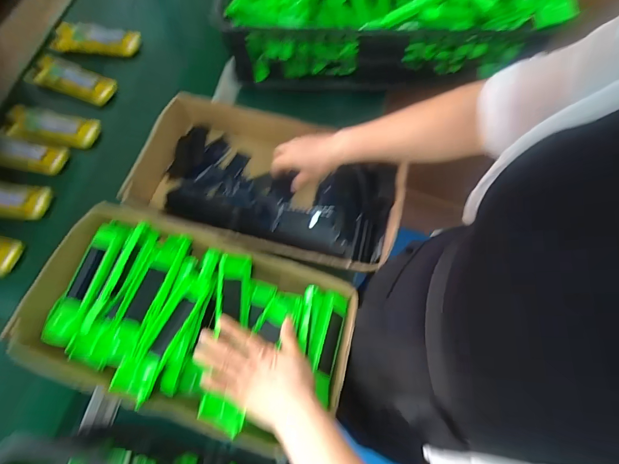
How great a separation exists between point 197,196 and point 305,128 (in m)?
0.22

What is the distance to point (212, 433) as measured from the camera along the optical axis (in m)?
0.41

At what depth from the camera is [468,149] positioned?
0.41 metres

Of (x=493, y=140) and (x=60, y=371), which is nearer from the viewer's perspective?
(x=493, y=140)

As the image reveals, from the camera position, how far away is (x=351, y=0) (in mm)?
610

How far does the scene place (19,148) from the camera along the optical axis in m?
0.60

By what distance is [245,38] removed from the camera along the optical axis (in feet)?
1.97

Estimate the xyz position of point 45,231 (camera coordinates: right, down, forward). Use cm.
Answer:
(-45.0, 0.0, 57.5)

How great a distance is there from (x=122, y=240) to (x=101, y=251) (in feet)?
0.10

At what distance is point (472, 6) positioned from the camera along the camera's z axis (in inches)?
21.51

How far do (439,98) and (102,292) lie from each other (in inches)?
20.32

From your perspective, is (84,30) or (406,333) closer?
(406,333)

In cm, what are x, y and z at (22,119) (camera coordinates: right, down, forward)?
(-52.2, -20.5, 61.2)

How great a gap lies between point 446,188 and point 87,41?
963 millimetres

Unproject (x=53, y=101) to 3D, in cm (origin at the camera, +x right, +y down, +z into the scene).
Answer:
(-49.7, -25.3, 65.4)

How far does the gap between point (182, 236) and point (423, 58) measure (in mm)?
529

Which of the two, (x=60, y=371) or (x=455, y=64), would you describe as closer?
(x=60, y=371)

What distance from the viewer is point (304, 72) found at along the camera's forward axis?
667 mm

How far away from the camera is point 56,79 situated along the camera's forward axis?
0.64 metres

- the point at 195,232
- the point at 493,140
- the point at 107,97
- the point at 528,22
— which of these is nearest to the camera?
the point at 493,140

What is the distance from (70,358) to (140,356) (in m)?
0.09

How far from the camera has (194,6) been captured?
3.344 ft

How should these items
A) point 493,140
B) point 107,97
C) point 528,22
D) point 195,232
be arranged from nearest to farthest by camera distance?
point 493,140 < point 195,232 < point 528,22 < point 107,97
